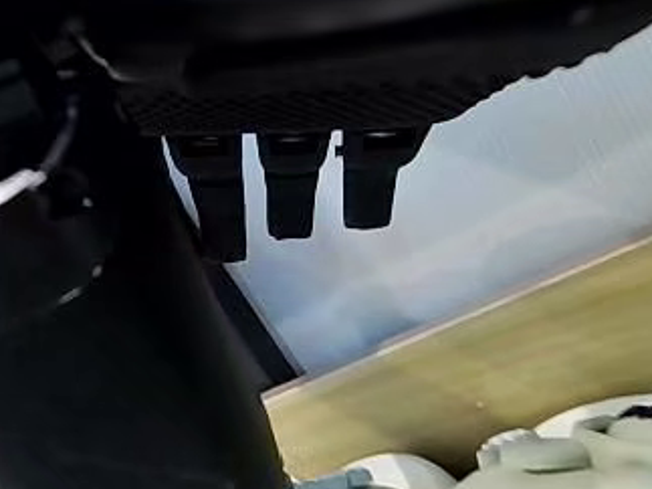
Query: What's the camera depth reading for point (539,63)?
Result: 3 in
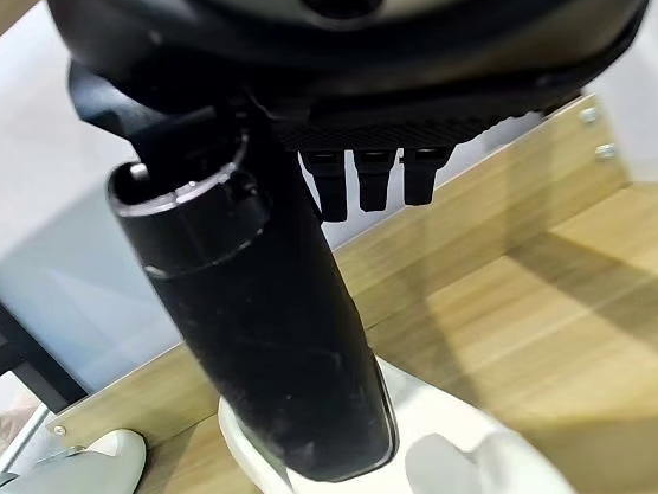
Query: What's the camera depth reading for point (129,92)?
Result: 2 in
